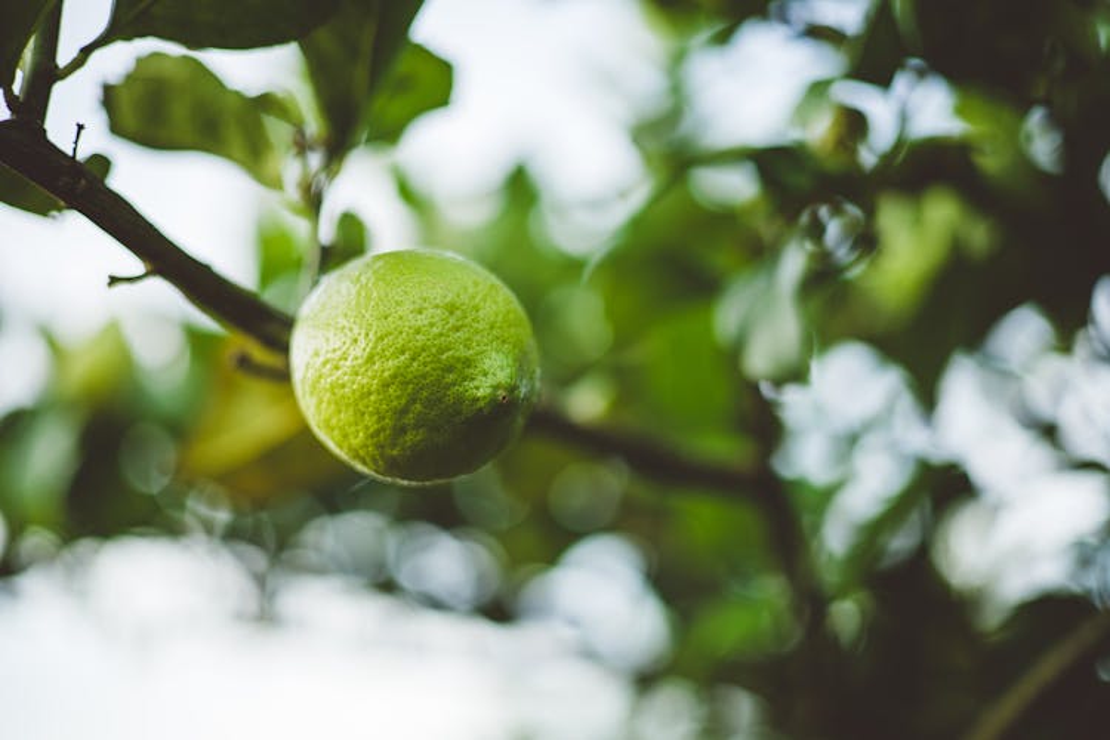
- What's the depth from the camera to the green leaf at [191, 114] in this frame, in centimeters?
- I'd estimate 34 cm.
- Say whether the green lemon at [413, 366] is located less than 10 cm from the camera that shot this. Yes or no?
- no
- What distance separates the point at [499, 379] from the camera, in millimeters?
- 295 mm from the camera.
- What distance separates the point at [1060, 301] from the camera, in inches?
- Estimated at 16 in.
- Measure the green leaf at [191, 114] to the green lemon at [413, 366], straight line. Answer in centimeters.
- I get 10 cm.
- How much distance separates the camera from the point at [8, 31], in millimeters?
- Depth: 266 mm.
